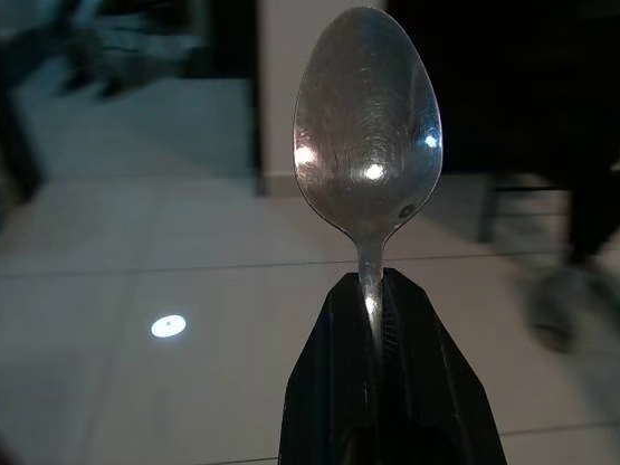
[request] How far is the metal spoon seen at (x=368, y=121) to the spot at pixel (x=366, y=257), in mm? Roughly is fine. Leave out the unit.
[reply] 36
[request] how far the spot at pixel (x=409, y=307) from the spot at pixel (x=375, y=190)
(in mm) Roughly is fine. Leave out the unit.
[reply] 36
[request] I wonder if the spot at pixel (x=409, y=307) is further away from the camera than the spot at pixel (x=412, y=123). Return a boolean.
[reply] False
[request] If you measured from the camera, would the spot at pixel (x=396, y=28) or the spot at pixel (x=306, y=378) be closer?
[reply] spot at pixel (x=306, y=378)
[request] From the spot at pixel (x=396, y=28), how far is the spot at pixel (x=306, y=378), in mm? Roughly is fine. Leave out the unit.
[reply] 96
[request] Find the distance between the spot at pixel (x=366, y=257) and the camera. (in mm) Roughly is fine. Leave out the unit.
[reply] 106
